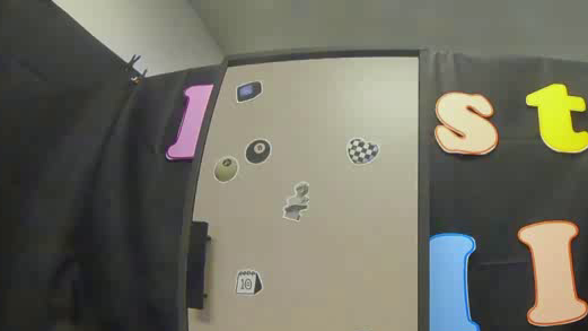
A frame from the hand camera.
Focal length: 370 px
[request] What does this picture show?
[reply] A light-coloured, door-like panel with several stickers on it stands between black fabric walls decorated with colourful cut-out letters.
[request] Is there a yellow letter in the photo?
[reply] Yes, there is a yellow letter t on the black fabric.
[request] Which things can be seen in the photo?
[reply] Pale panel, stickers, dark handle, black fabric, colourful letters
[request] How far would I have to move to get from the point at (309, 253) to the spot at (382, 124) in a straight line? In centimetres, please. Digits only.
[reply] 24.1
